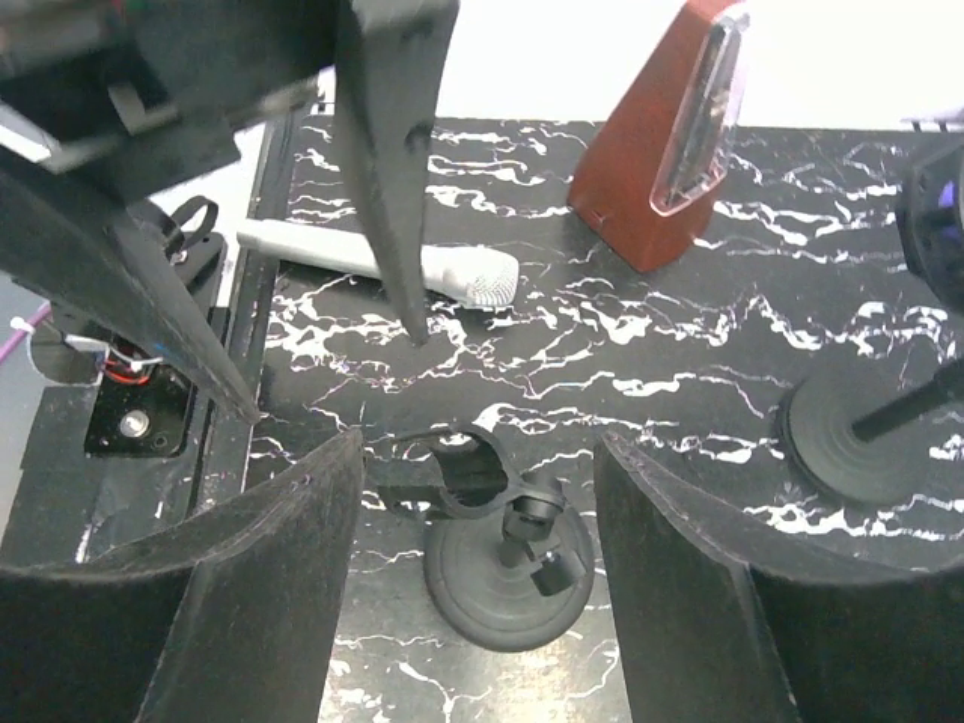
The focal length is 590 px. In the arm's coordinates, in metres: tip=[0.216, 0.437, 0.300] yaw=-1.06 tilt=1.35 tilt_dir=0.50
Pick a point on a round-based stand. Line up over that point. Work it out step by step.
Round-based stand: at (865, 473)
Spot straight below the gripper: (458, 592)
Error right in the picture ≈ 0.293 m
Error up in the picture ≈ 0.080 m
Picture right, in the arm's axes = (cos(yaw), sin(yaw)) = (cos(-1.06), sin(-1.06)) = (0.489, -0.872)
Picture up, in the arm's axes = (-sin(yaw), cos(yaw)) = (0.872, 0.489)
Move = error right × picture right + error up × picture up = 0.293 × (0.489, -0.872) + 0.080 × (0.872, 0.489) = (0.213, -0.216) m
New position = tip + move = (0.216, 0.437) + (0.213, -0.216) = (0.429, 0.221) m
Length of the move = √(0.213² + (-0.216)²) = 0.303 m
Lined up before the move (within 0.02 m)? 0.303 ≥ 0.02, so no
